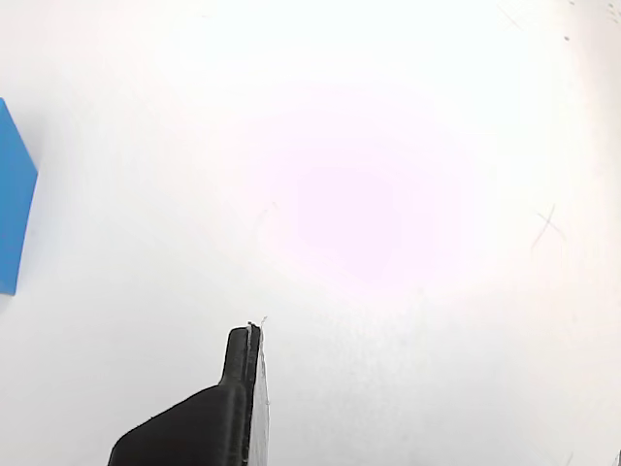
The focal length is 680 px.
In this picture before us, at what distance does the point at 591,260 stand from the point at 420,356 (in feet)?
0.321

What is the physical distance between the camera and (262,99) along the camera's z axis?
0.297 m

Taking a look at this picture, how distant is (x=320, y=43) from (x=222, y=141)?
7.3 cm

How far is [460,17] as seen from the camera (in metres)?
0.336

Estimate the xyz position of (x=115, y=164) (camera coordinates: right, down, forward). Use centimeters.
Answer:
(-9.2, -3.1, 27.5)

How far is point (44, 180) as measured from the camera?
267 mm

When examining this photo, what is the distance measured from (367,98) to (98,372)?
171 mm

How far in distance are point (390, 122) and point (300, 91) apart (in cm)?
4.4

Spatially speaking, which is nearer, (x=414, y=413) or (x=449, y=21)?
(x=414, y=413)

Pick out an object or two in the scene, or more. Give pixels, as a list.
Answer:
- blue cube (15, 194)

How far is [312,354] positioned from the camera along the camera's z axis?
256 millimetres

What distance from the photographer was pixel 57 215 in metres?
0.261

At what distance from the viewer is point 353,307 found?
0.266 metres

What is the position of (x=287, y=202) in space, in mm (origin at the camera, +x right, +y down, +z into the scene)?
(-17, -14, 280)

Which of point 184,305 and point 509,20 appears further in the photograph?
point 509,20

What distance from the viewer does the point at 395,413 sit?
0.826 feet

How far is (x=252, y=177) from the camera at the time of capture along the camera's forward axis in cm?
28.2
